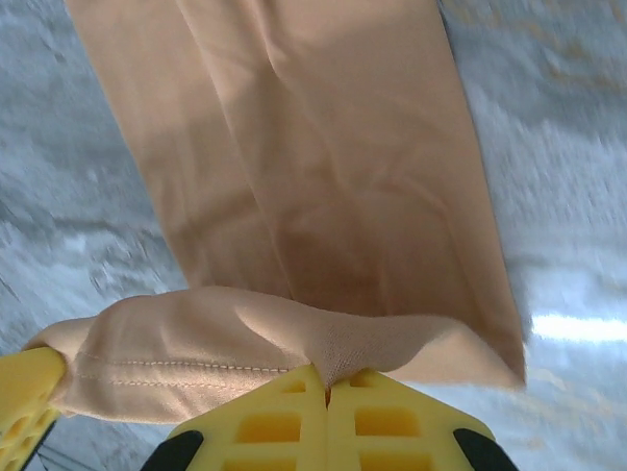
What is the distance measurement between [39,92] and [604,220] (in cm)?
36.0

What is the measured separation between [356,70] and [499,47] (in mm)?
58

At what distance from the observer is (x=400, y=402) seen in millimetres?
72

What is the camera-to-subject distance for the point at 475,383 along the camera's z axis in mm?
199

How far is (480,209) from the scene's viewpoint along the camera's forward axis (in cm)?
17.0

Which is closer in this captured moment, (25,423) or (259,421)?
(259,421)

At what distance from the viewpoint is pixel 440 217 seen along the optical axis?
0.18 meters

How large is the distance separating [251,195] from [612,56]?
0.17 metres

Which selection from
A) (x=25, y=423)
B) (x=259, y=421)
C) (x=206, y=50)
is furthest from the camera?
(x=206, y=50)

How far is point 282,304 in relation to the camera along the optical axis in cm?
12.9

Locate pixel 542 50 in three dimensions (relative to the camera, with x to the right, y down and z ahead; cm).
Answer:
(8.1, -6.5, 14.0)

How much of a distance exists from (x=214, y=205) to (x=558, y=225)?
0.601 feet

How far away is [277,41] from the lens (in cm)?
18.9

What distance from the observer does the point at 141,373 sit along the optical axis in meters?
0.16

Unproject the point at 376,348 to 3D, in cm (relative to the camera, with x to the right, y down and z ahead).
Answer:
(1.5, 2.6, 9.5)

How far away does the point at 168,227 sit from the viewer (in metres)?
0.28

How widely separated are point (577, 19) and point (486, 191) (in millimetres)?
66

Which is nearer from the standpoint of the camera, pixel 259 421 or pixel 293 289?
pixel 259 421

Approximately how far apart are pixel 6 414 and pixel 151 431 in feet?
0.92

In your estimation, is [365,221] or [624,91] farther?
[365,221]

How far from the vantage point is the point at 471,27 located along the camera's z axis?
0.15 m

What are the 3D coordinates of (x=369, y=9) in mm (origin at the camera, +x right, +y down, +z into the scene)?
(23, -92, 164)

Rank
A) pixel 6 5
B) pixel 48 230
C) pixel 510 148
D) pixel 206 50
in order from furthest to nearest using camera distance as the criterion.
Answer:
pixel 48 230, pixel 6 5, pixel 206 50, pixel 510 148
